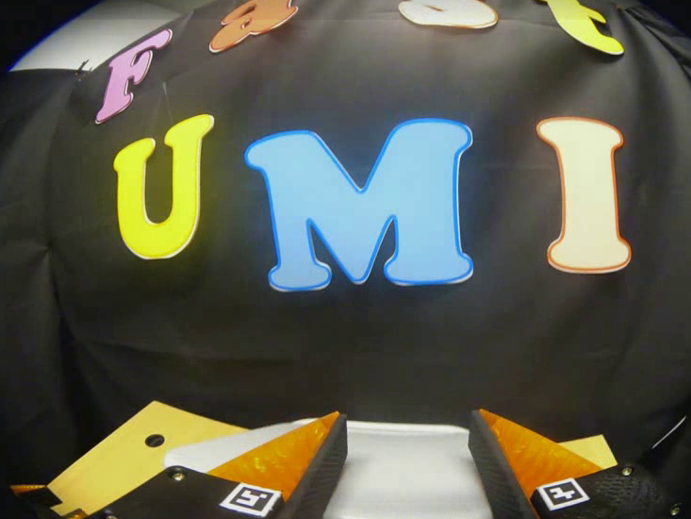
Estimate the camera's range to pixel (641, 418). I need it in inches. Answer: About 12.4in.
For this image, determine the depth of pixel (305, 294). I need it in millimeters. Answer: About 490mm.
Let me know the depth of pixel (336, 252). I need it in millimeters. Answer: About 463mm.
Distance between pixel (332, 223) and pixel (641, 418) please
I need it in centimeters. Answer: About 78.5cm.
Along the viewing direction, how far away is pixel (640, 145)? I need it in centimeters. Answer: About 29.7cm.
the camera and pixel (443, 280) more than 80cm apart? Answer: No.
